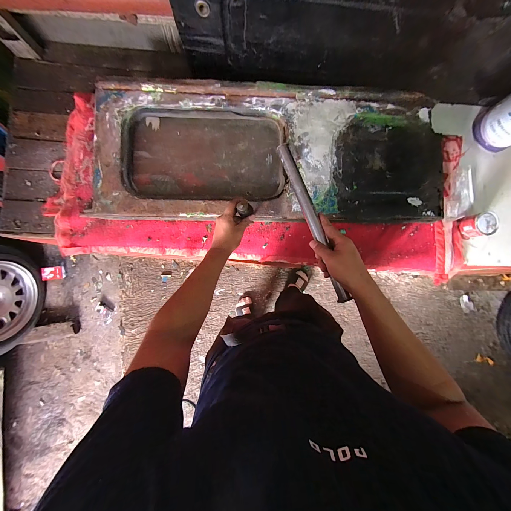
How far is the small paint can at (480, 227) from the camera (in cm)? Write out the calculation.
Endpoints: (458, 231), (498, 220)
True size: about 12.9 cm
Size in pixels = sqrt((498 - 458)^2 + (231 - 220)^2) = 41 px
Focal length: about 220 px
Depth = focal length * true size / size in pixels = 220 * 12.9 / 41 = 69.2 cm
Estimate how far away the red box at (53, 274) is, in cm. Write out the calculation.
Endpoints: (41, 274), (65, 272)
True size: about 15.2 cm
Size in pixels = sqrt((65 - 41)^2 + (274 - 272)^2) = 24 px
Depth = focal length * true size / size in pixels = 220 * 15.2 / 24 = 139.3 cm
